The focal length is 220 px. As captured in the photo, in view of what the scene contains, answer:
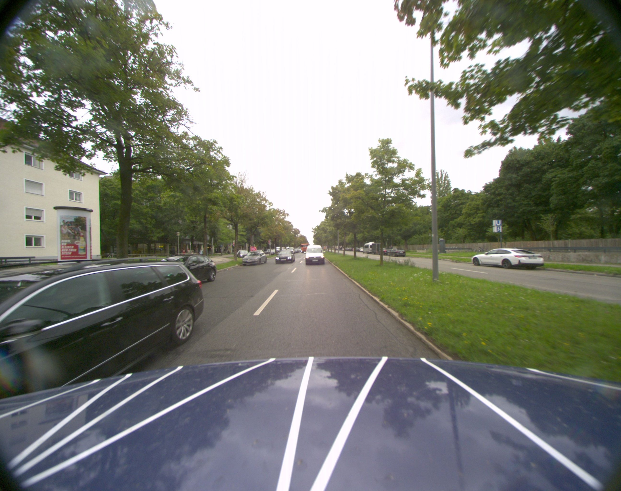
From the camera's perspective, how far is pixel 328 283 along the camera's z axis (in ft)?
32.8

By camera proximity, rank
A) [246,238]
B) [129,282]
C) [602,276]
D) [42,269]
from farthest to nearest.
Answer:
[246,238] > [42,269] > [602,276] > [129,282]

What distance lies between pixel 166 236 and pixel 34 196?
24.5 metres

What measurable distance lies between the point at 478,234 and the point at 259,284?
54.6m

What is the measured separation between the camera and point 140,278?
320 centimetres

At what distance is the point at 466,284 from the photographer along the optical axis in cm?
796

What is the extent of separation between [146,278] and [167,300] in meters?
0.45

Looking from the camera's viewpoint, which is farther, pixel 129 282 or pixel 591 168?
pixel 591 168

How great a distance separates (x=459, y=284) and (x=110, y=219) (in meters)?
47.4

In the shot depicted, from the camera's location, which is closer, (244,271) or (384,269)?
(384,269)

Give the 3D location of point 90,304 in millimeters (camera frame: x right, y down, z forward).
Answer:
(-2484, 639, 2451)

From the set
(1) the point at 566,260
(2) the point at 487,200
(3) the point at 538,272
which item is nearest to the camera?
(3) the point at 538,272

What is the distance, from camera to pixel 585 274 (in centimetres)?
1258

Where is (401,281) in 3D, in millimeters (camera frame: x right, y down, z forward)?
(3380, 1262, 8164)

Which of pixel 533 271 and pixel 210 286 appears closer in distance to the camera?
pixel 210 286

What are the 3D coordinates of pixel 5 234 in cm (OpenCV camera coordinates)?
(-2964, -126, 2108)

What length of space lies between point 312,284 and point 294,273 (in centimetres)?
448

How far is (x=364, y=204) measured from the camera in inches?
479

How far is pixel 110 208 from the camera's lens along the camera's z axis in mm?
36257

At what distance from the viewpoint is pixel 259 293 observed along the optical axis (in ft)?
27.6

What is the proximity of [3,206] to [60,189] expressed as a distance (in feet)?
18.5

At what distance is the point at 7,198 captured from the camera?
2131cm

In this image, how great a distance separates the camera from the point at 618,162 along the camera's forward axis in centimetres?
2338
